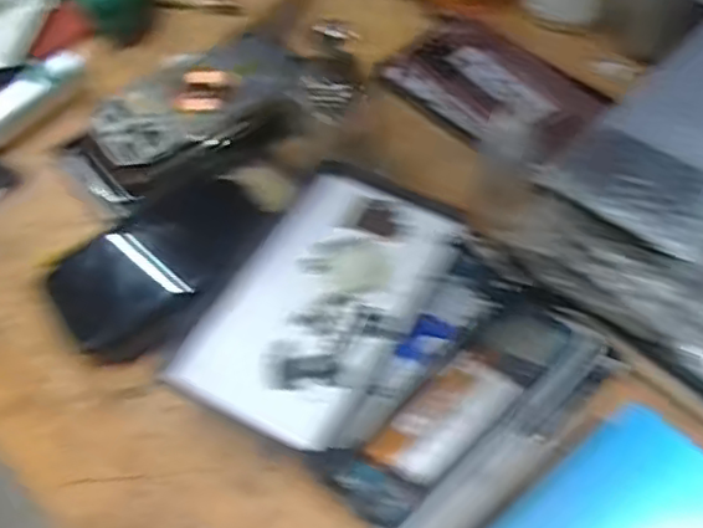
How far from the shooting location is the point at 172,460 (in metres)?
0.449

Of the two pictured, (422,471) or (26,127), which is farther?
(26,127)

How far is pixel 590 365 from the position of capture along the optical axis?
0.447 meters

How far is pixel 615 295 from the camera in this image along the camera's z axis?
41.1 cm

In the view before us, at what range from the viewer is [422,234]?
0.478m

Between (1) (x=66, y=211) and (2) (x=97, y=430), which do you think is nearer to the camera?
(2) (x=97, y=430)

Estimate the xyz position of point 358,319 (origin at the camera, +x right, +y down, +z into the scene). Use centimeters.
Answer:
(0.4, 3.2, 44.1)

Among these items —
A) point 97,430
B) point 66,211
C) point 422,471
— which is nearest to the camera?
point 422,471

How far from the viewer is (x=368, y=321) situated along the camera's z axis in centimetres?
44.0

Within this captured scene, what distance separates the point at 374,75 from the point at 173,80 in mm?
151

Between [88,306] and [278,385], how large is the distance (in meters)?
0.135

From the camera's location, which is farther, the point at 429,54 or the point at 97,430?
the point at 429,54

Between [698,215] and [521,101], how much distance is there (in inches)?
7.81

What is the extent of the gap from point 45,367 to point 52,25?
30.8 cm

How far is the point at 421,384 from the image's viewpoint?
1.418 feet

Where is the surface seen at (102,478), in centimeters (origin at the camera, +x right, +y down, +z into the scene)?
(-13.9, 12.0, 44.0)

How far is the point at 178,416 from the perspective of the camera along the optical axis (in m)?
0.461

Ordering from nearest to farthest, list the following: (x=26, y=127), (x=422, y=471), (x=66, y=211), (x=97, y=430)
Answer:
(x=422, y=471) < (x=97, y=430) < (x=66, y=211) < (x=26, y=127)

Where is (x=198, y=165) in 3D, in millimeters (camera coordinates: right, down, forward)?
(-108, -68, 563)

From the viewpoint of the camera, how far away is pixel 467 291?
454 millimetres

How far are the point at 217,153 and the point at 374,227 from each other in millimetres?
147

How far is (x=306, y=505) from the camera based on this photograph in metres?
0.422
